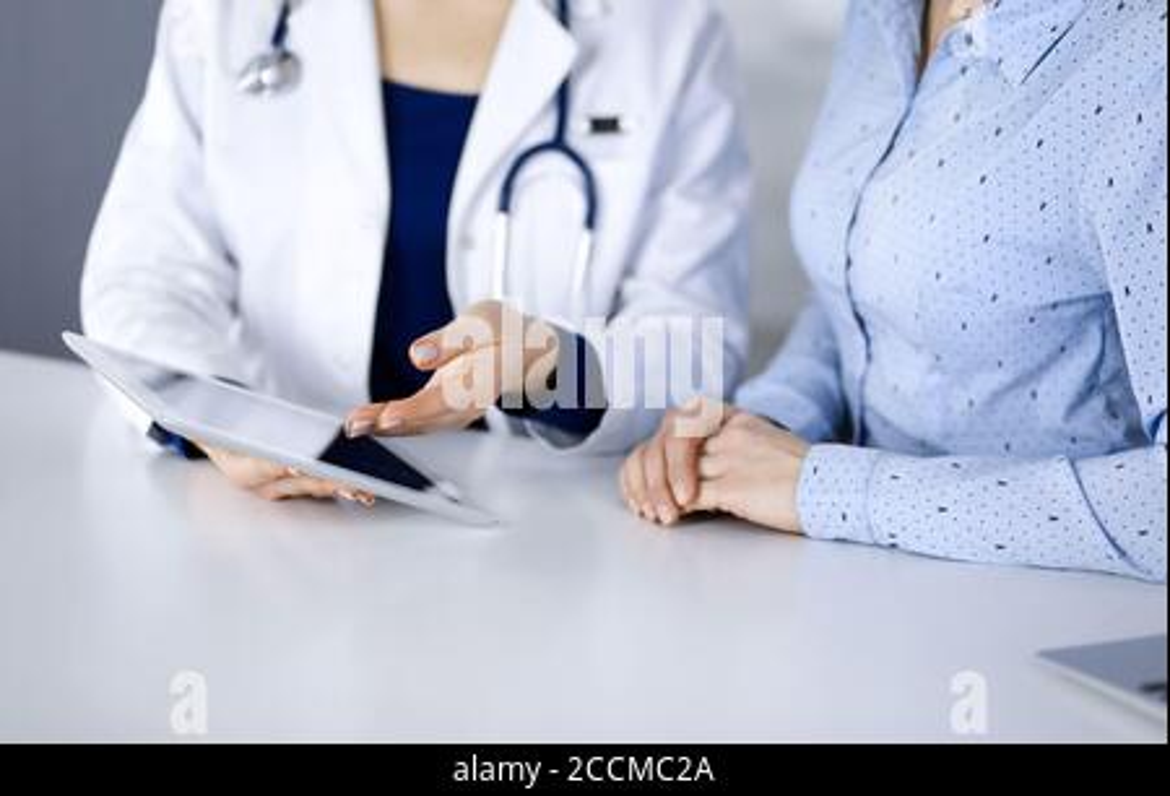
Quick question, how long is the white tablet computer located at (274, 433)?
I'd say 0.9 ft.
Find the distance between the white tablet computer located at (274, 433) and the camera.
About 4.4 ft from the camera.
